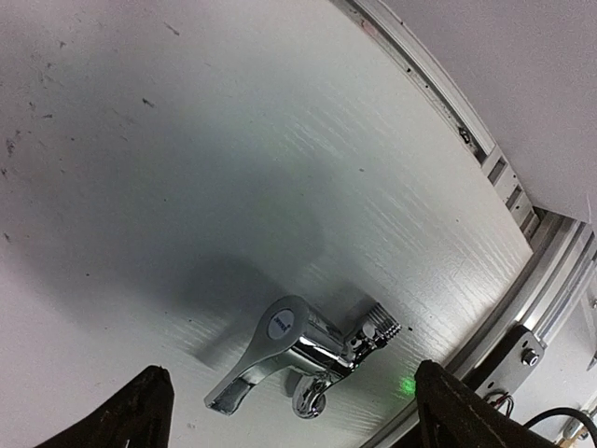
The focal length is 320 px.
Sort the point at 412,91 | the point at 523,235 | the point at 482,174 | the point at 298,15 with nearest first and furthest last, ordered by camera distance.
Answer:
1. the point at 298,15
2. the point at 412,91
3. the point at 482,174
4. the point at 523,235

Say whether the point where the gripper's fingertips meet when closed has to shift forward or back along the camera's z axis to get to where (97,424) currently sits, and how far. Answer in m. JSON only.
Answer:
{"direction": "back", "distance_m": 0.036}

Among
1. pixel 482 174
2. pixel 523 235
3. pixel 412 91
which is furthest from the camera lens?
pixel 523 235

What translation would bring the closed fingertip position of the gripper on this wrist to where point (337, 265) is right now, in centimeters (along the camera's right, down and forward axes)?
(1.9, -3.2, 5.8)

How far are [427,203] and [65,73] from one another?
17.9 cm

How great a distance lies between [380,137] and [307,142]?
0.112 feet

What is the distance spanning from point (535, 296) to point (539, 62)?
169 mm

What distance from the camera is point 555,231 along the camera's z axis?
0.180 metres

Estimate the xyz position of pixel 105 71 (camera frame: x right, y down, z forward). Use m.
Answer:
(-0.075, -0.062, 0.105)

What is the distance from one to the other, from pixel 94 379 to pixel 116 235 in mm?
90

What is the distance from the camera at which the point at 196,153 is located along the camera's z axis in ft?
0.405

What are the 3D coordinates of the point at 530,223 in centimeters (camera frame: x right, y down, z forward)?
(17.4, -0.1, 19.0)

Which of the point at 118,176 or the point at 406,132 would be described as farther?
the point at 406,132

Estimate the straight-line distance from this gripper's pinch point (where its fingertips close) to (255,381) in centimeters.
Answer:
4.5

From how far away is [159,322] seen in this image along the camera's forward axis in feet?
0.463

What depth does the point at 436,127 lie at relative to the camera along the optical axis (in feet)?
0.468

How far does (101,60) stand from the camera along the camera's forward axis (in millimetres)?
103

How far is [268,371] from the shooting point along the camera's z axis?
13.0 centimetres

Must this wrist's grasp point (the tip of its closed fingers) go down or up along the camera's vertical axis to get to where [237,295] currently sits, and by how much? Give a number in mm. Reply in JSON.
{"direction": "up", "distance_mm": 18}

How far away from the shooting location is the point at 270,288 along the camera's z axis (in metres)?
0.148

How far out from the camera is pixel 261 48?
0.382ft

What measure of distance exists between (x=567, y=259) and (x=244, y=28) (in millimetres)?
266

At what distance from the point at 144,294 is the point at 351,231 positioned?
0.331 ft

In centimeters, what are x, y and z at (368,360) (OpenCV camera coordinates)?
(4.6, 8.1, 17.7)

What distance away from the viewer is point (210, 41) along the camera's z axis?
0.111m

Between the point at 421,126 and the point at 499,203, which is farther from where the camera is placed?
the point at 499,203
